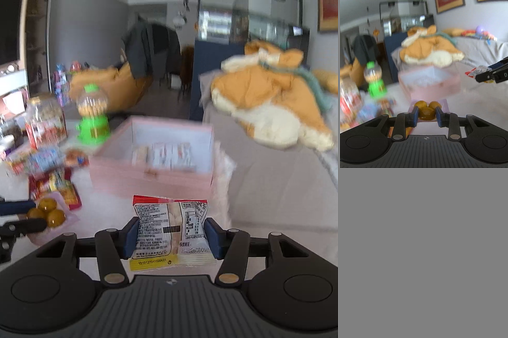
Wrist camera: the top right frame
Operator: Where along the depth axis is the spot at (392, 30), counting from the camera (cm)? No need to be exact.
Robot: 143 centimeters.
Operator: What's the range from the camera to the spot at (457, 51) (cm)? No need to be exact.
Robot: 99 centimeters.
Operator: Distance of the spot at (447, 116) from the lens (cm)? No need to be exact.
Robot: 10 centimeters.
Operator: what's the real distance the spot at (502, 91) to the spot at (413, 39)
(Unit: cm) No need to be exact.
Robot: 114 centimeters.
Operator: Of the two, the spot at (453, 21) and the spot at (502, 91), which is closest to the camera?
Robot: The spot at (502, 91).
